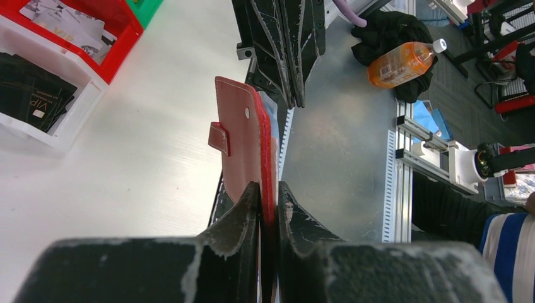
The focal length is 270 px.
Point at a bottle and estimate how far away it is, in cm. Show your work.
Location: (405, 62)
Edges: (399, 45), (415, 77)
Size in the image = sqrt((415 - 399)^2 + (77 - 45)^2) = 36 px
True size: about 9.8 cm
Depth = focal length * true size / size in the image = 270 * 9.8 / 36 = 73.5 cm
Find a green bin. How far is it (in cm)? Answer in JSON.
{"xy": [142, 12], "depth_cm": 45.9}
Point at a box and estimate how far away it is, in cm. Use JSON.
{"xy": [110, 14], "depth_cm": 43.9}
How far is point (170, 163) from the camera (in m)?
0.476
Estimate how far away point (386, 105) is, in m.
0.841
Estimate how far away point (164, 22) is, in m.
0.521
